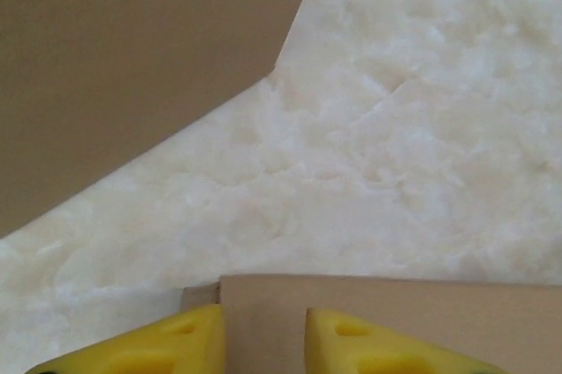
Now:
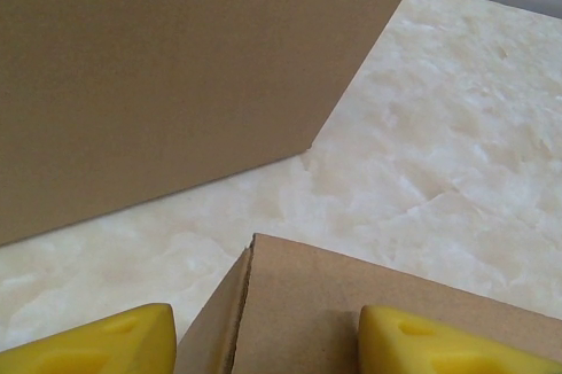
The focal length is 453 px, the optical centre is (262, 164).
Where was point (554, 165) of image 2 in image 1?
[508, 30]
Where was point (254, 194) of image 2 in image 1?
[231, 125]
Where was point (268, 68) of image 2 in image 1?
[218, 25]
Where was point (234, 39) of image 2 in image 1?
[179, 18]
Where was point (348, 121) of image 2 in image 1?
[306, 30]
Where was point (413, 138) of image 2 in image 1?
[370, 33]
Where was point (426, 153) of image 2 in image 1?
[384, 46]
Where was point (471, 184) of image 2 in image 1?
[429, 67]
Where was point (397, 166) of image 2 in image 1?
[358, 67]
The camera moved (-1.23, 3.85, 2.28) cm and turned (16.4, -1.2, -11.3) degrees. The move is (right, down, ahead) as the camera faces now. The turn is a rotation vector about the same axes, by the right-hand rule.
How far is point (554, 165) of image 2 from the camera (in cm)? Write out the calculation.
Same point in image 1: (508, 30)
Lens distortion: small
Corrected for the turn = (508, 30) rotated by (-16.4, 1.2, 11.3) degrees = (522, 212)
Parallax in y = 212 - 165 = 47 px
Pixels from centre = 212 - 164 = 48 px
Depth = (focal length * move down - pixels from centre * move ahead) / parallax = (453 * 3.85 - 48 * 2.28) / 47 = (1744.05 - 109.44) / 47 = 1634.61 / 47 = 34.8 cm
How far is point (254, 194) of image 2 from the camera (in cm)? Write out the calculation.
Same point in image 1: (231, 125)
Lens distortion: small
Corrected for the turn = (231, 125) rotated by (-16.4, 1.2, 11.3) degrees = (236, 251)
Parallax in y = 251 - 194 = 57 px
Pixels from centre = 251 - 164 = 87 px
Depth = (focal length * move down - pixels from centre * move ahead) / parallax = (453 * 3.85 - 87 * 2.28) / 57 = (1744.05 - 198.36) / 57 = 1545.69 / 57 = 27.1 cm
